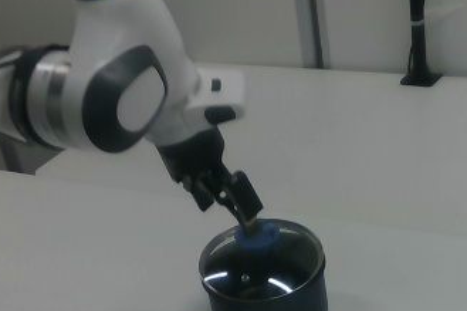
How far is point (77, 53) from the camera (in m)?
0.831
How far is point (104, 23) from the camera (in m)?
0.831
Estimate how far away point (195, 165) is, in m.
0.985
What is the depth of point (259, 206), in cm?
102.1
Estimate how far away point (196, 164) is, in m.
0.984
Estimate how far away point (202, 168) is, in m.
0.991
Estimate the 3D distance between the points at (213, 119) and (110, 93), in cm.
15.1
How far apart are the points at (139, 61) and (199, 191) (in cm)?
28.7
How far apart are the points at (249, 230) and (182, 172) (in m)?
0.118
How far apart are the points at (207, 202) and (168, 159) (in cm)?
14.6
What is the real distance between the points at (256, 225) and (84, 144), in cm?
27.5
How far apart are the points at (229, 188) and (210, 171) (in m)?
0.033
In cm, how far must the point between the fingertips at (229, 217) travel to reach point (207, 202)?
4.3
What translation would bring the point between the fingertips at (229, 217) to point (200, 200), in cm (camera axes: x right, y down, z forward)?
-3.8, -2.3, 1.3
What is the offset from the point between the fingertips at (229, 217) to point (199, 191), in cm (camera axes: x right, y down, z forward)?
-3.9, -3.5, 0.5
